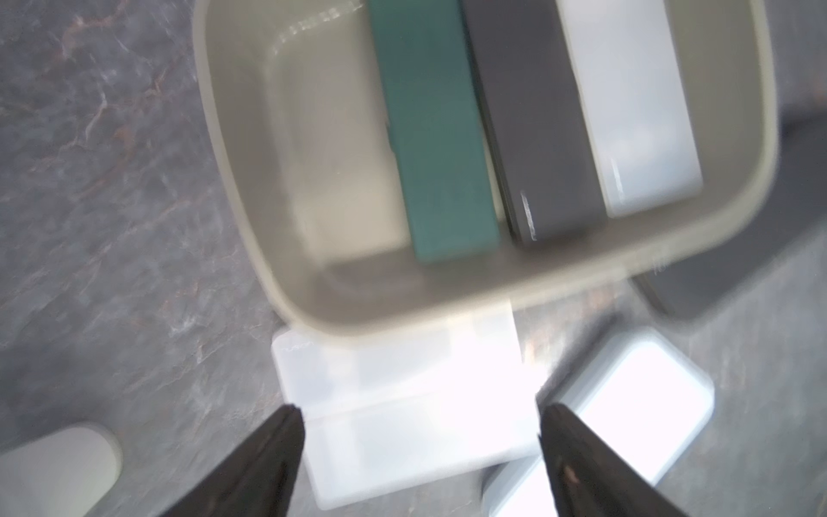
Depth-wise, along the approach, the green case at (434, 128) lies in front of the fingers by 17.4 cm.
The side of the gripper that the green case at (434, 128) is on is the right.
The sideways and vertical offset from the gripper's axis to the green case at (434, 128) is 1.4 cm right and 6.9 cm up.
